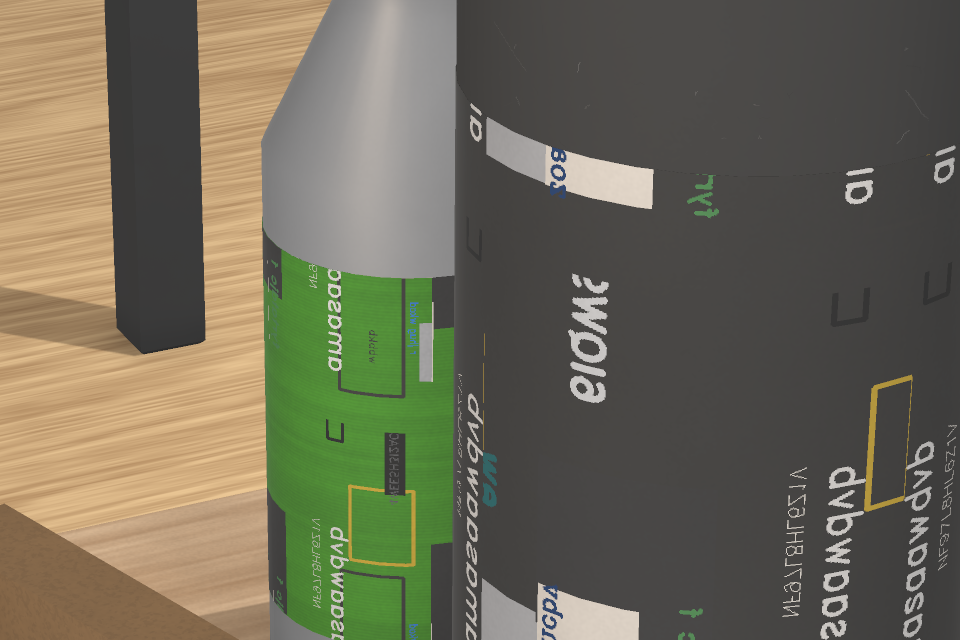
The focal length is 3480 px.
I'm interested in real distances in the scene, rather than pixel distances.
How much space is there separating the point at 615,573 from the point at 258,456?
219.4 centimetres

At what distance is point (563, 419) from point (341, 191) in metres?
0.10

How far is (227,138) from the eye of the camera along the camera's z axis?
3.35 meters

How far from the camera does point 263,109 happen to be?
11.225 ft

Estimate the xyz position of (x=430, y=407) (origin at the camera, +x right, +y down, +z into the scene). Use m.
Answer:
(-0.009, 0.016, 0.644)

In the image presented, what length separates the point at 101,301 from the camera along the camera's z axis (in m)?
3.00

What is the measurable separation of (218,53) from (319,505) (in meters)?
2.93

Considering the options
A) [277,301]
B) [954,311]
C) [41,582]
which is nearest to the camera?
[41,582]

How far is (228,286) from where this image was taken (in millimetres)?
3029

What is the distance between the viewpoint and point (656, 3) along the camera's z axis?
19.88 inches

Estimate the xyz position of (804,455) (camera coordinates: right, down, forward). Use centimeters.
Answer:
(5.0, 2.1, 53.4)

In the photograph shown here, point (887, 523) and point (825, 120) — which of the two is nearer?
point (825, 120)

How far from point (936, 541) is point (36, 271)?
100.12 inches

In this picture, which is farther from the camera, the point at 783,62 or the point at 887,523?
the point at 887,523

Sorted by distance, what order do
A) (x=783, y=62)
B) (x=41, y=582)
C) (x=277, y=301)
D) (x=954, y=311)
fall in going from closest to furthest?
(x=41, y=582) → (x=783, y=62) → (x=954, y=311) → (x=277, y=301)

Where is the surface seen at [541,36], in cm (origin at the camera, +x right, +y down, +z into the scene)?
(0.9, -4.2, 51.8)

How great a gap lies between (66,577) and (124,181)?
239.7cm

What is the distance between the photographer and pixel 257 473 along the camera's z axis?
2.70 metres

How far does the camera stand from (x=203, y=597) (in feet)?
2.34

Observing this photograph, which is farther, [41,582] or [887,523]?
[887,523]

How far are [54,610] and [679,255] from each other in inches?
4.46

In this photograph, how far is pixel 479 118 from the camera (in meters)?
0.54

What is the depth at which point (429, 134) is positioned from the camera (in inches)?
24.70
